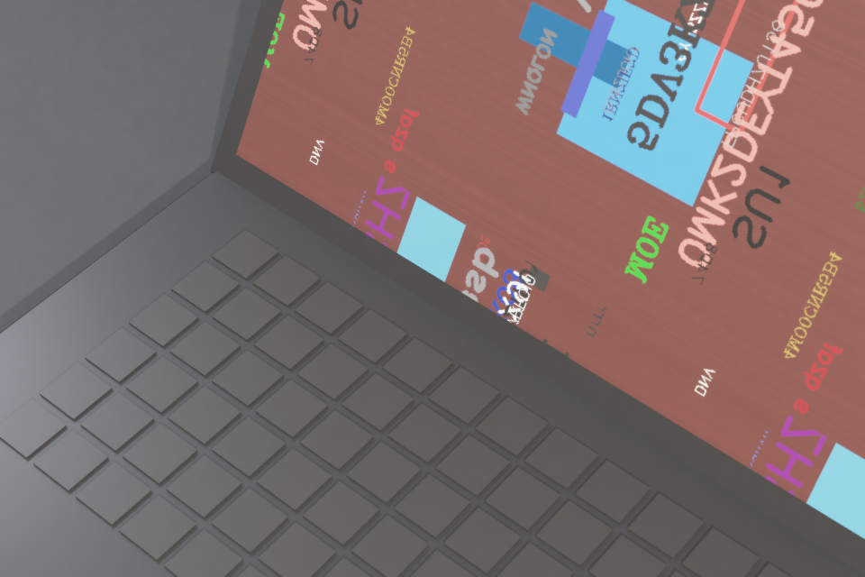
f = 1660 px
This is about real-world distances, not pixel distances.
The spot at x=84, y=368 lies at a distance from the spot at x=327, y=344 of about 77 mm.
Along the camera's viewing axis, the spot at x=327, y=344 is 531 mm out.
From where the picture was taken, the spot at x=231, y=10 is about 665 mm away.
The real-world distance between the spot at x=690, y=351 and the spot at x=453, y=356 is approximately 79 mm.
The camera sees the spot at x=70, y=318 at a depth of 540 mm.
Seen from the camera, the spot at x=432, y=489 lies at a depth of 492 mm.
